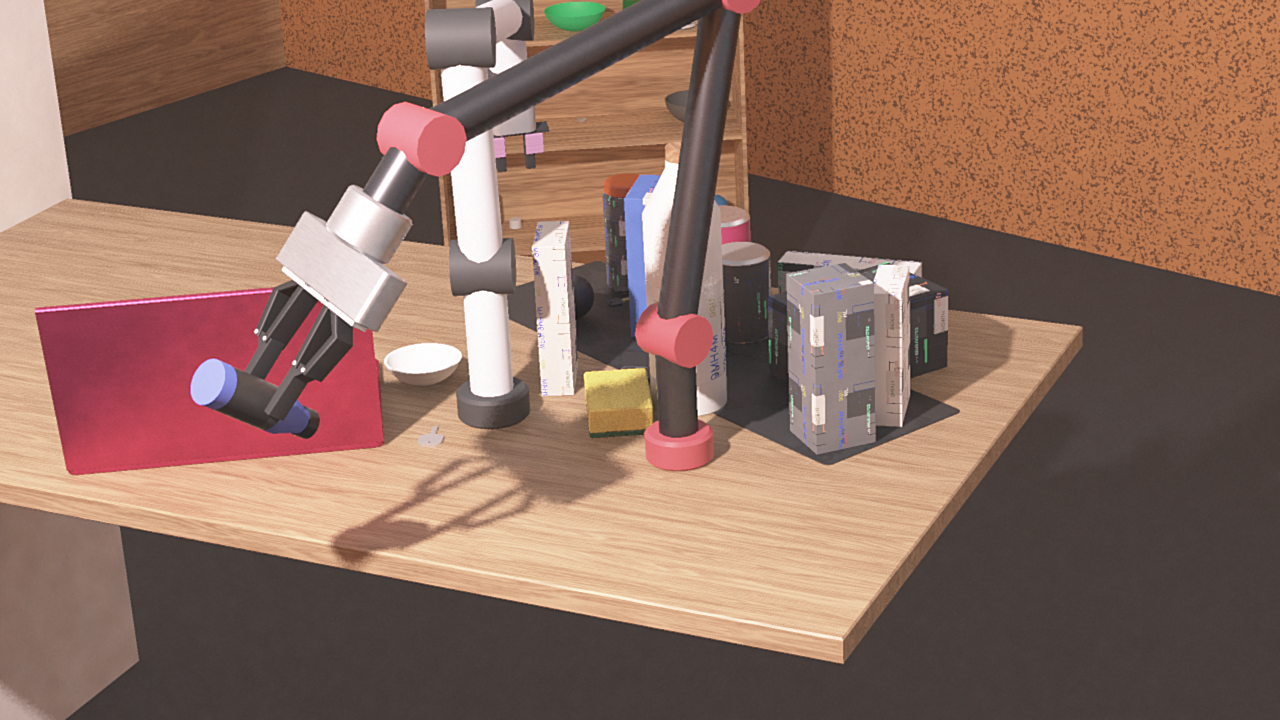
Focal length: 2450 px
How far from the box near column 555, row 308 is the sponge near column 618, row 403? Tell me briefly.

About 0.5 ft, straight-line.

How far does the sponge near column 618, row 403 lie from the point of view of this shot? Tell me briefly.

Roughly 9.1 ft.

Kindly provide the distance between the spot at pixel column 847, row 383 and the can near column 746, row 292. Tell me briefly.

Around 1.0 ft, point to point.

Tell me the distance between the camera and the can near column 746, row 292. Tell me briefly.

Looks like 9.7 ft.

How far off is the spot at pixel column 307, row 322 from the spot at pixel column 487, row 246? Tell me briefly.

Around 0.7 ft.

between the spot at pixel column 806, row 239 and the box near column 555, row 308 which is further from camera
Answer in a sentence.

It would be the spot at pixel column 806, row 239.

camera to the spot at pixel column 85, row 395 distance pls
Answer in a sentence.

The depth is 8.8 ft.

